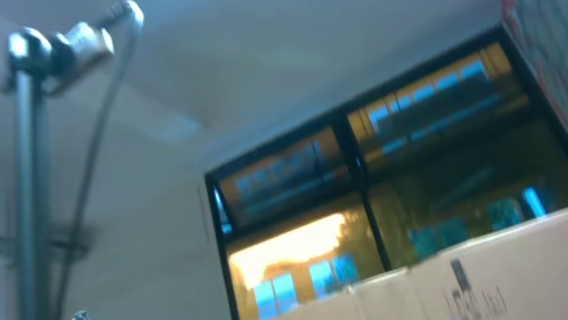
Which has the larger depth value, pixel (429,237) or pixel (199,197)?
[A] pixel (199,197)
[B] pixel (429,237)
[A] pixel (199,197)

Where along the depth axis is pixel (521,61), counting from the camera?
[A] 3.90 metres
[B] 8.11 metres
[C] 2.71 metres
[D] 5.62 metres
[C] 2.71 metres

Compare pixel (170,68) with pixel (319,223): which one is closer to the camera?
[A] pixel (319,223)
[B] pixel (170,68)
[B] pixel (170,68)

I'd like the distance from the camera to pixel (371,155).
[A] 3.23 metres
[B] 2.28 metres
[A] 3.23 metres

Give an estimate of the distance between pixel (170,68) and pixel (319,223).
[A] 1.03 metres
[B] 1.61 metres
[B] 1.61 metres

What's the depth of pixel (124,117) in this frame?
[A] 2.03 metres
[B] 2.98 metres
[B] 2.98 metres

